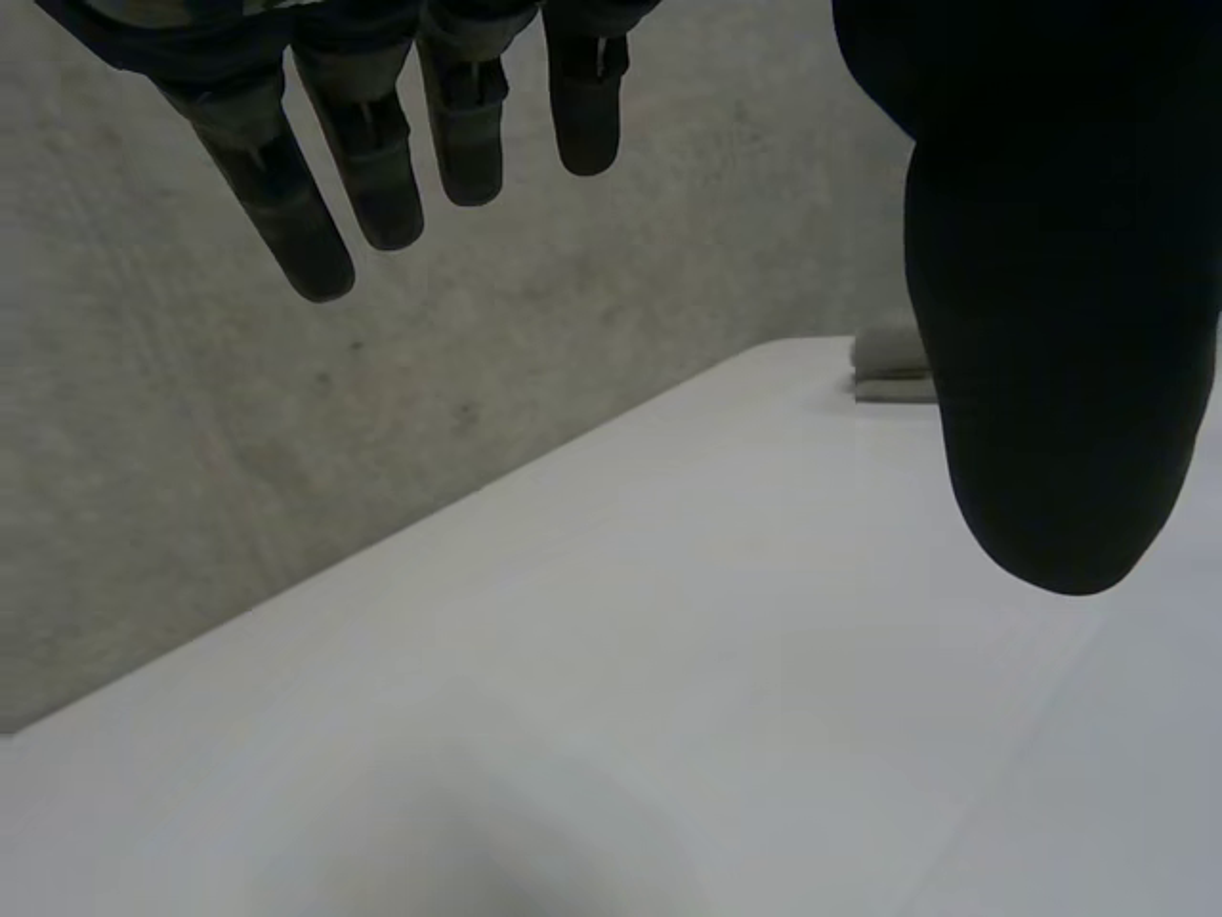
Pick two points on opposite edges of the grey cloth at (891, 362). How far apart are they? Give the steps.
Real size ≈ 6.4 cm
Edges: (889, 326), (894, 402)
Apparent size = √((894 - 889)² + (402 - 326)²) = 76 px
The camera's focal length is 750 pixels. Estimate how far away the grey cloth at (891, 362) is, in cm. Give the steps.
Depth = focal length · real size / apparent size = 750 · 6.4 / 76 = 63.2 cm
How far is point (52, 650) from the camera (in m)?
0.53
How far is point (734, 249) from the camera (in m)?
0.93
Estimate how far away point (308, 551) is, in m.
0.64
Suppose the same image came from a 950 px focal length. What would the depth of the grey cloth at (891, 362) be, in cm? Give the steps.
Depth = focal length · real size / apparent size = 950 · 6.4 / 76 = 80.0 cm
